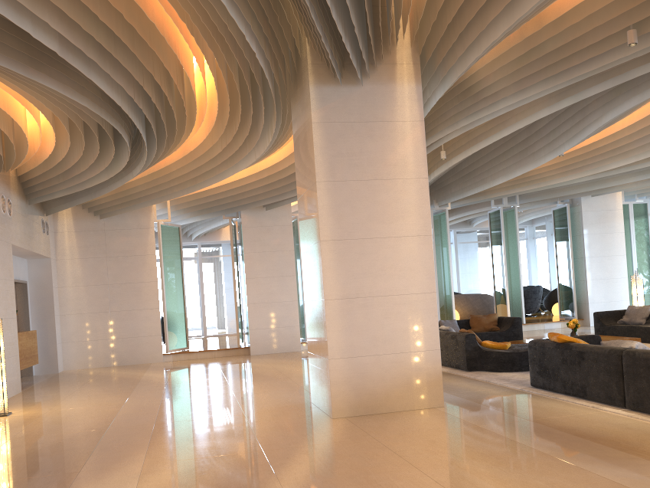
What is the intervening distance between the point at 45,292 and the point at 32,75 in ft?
32.4

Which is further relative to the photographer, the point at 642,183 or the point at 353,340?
the point at 642,183

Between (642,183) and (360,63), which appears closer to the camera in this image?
(360,63)

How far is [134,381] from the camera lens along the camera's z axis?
12288 millimetres

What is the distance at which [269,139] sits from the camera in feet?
31.6

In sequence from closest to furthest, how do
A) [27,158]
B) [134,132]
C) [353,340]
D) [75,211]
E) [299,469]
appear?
[299,469]
[353,340]
[134,132]
[27,158]
[75,211]

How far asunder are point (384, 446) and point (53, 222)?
12.7m

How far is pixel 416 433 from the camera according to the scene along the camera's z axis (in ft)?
19.6

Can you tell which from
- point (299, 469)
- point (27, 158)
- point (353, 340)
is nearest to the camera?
point (299, 469)

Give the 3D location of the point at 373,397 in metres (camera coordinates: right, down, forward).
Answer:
(0.51, 1.63, 7.13)

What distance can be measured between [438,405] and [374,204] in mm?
2279

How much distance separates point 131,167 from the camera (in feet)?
37.5

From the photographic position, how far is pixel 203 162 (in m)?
12.0

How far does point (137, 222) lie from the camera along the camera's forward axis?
53.9 ft

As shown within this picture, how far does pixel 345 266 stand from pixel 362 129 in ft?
4.86

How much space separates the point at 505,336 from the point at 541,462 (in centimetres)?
956

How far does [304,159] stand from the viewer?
25.7 ft

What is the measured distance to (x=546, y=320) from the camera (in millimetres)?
19009

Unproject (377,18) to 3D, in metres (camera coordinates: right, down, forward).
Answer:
(0.56, -2.43, 7.52)

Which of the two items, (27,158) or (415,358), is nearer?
(415,358)

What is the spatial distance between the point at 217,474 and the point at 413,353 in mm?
2905

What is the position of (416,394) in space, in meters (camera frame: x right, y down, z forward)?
(0.98, 1.63, 7.22)

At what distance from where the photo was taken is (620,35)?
690cm
